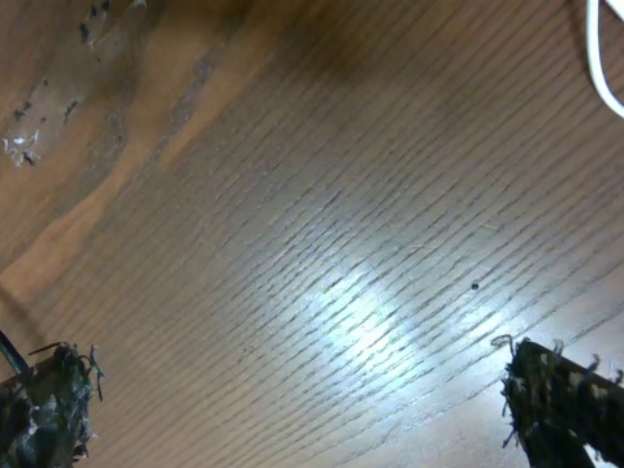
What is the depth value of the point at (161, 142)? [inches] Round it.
6in
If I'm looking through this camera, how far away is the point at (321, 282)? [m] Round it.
0.17m
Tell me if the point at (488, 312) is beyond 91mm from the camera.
Yes
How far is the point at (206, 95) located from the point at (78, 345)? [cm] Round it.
13cm
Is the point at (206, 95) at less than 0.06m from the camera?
No
